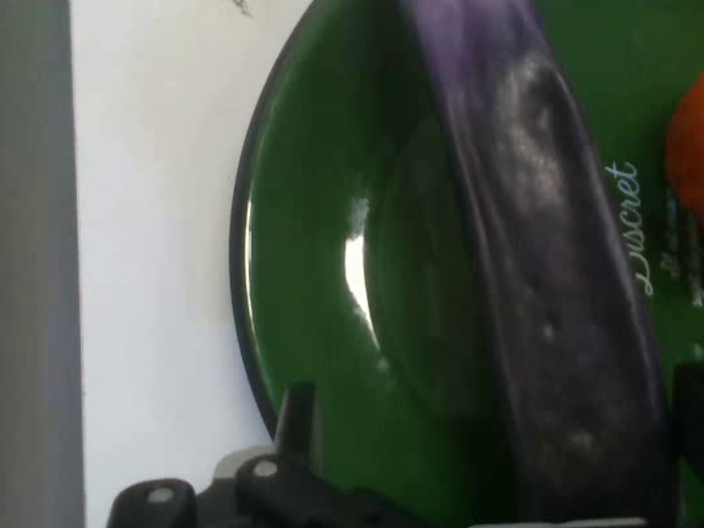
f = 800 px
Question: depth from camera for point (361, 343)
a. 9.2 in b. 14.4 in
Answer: a. 9.2 in

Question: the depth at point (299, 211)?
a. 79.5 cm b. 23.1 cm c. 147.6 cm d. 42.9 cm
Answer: b. 23.1 cm

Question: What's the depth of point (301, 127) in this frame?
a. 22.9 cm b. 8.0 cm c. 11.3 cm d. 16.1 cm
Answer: a. 22.9 cm

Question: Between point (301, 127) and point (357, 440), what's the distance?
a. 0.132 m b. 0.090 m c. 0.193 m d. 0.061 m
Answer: b. 0.090 m

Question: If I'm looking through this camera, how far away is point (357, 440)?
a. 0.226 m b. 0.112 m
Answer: a. 0.226 m

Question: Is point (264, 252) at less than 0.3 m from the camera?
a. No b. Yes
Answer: b. Yes

